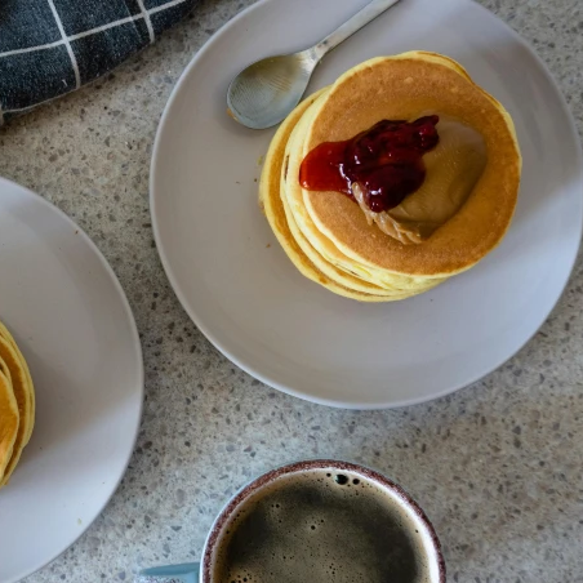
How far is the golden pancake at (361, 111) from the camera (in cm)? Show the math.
Edge pixels: (291, 163), (520, 163)
True size ~ 9.3 cm
Size in the image = 520 - 291 = 229 px
Focal length ~ 1060 px
Distance = focal length * true size / size in the image = 1060 * 9.3 / 229 = 43.0 cm
